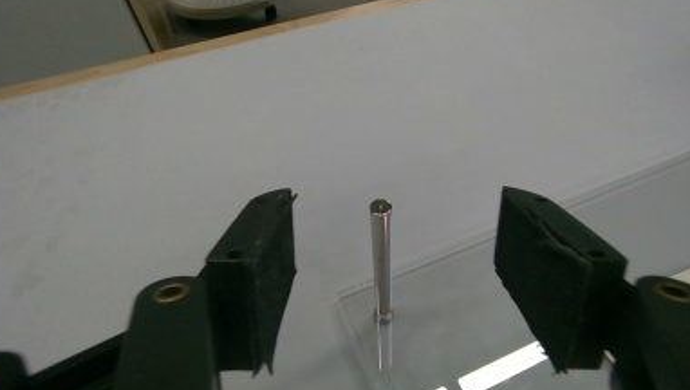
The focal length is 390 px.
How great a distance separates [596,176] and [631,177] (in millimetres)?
16

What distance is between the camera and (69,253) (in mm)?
195

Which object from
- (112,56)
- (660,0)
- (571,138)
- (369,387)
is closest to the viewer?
(369,387)

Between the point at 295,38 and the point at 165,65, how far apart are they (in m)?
0.104

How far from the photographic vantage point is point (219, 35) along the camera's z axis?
64.59 inches

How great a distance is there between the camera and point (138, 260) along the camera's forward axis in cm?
18.8

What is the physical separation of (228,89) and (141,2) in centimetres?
112.2

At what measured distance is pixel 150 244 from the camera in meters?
0.193

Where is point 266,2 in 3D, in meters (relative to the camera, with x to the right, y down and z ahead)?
(-0.330, -0.811, 1.655)

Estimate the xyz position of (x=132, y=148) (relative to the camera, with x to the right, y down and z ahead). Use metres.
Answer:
(-0.131, -0.028, 0.244)

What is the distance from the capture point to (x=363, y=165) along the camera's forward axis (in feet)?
0.712

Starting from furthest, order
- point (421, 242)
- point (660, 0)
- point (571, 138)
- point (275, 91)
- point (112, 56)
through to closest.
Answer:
1. point (112, 56)
2. point (660, 0)
3. point (275, 91)
4. point (571, 138)
5. point (421, 242)

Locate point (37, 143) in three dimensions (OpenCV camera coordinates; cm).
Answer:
(-19.9, -3.3, 25.7)

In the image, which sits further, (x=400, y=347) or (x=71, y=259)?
(x=71, y=259)

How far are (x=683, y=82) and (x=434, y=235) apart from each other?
0.207 m

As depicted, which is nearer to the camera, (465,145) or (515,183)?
(515,183)

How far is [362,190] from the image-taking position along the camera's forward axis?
20.5cm

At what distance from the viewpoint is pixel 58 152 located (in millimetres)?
249

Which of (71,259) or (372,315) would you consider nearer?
(372,315)

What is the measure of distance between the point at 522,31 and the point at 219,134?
241mm

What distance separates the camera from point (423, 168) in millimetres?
211

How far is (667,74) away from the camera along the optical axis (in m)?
0.249

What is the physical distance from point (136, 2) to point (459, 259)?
128.9 cm
